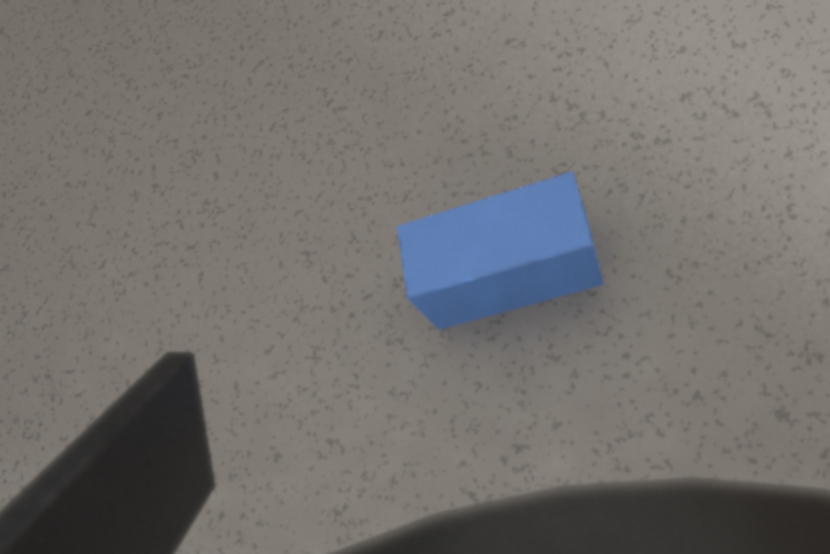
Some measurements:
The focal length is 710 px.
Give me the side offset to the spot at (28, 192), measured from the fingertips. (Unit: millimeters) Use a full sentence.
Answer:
Measured sideways from the fingers, the position of the spot at (28, 192) is 221mm to the left.
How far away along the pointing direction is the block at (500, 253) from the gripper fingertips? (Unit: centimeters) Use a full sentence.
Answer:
Only counting the approach direction, the block at (500, 253) is forward of the fingertip plane by 11.8cm.
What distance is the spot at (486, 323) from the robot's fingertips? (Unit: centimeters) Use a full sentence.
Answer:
The Euclidean distance from the gripper fingertips to the spot at (486, 323) is 14.0cm.
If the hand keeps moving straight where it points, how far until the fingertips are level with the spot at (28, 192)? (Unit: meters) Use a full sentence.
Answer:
The fingertips would come level with the spot at (28, 192) after a forward move of 0.244m.
